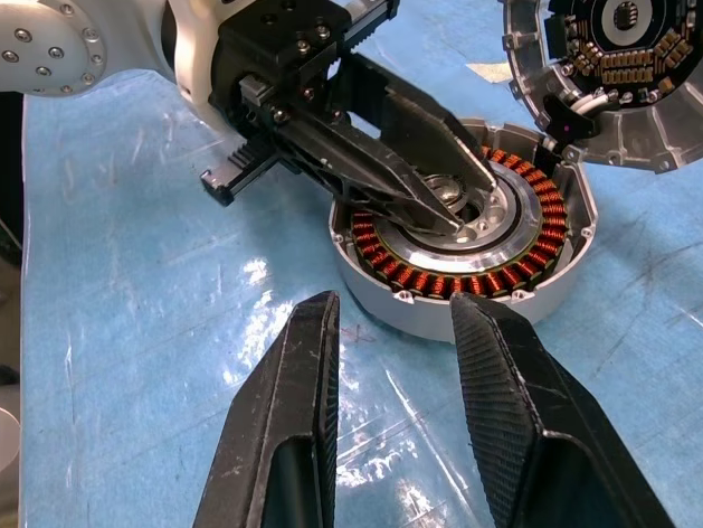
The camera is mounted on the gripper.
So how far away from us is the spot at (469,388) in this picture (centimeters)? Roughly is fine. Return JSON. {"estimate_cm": 9}
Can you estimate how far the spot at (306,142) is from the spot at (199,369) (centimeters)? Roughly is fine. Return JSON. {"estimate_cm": 10}
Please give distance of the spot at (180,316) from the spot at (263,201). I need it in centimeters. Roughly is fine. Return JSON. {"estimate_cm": 7}
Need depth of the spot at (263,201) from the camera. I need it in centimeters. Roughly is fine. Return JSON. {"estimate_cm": 22}
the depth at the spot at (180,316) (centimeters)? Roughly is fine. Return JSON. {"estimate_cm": 19}
